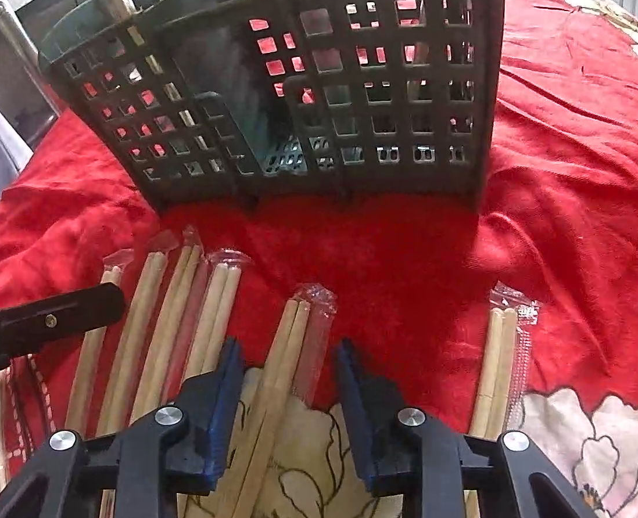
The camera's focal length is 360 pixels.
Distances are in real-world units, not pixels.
direct distance the point at column 236, row 257–the point at column 410, row 137: 85 millimetres
Euclidean the point at column 462, row 115–the point at column 31, row 323: 175 millimetres
sensor-to-point at column 122, row 450 distance: 61 millimetres
the point at column 256, row 184 depth: 162 millimetres
depth reading for the point at column 572, row 212: 114 millimetres
the point at column 462, row 115 depth: 109 millimetres
